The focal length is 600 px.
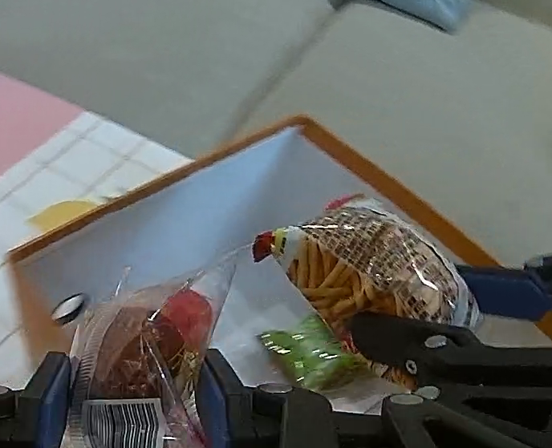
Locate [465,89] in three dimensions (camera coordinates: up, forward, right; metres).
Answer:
(0.149, 0.648, 0.221)

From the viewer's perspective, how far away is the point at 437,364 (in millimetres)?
153

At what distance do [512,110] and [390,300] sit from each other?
0.537 meters

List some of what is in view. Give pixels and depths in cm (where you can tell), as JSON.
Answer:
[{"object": "green packet", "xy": [305, 353], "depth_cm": 35.3}, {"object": "orange-rimmed box", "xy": [338, 151], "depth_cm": 37.3}, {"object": "clear-wrapped brown snack", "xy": [140, 369]}]

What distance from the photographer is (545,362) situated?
0.136 m

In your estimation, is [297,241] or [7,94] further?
[7,94]

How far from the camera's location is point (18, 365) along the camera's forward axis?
34.0 centimetres

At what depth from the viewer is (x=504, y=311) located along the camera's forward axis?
20.0 cm

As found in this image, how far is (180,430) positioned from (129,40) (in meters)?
0.568

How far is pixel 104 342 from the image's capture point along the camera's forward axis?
13.6 cm

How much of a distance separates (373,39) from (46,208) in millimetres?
446

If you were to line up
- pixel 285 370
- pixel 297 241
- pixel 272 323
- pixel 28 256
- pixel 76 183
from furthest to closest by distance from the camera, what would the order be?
pixel 76 183, pixel 272 323, pixel 285 370, pixel 28 256, pixel 297 241

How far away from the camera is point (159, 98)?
1.842ft

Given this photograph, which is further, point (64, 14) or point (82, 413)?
point (64, 14)

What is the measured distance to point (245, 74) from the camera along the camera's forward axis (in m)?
0.615

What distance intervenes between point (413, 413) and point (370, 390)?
25.8 centimetres

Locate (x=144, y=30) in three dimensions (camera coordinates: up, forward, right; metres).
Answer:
(0.220, 0.639, -0.142)

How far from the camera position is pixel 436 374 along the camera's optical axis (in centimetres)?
15.2
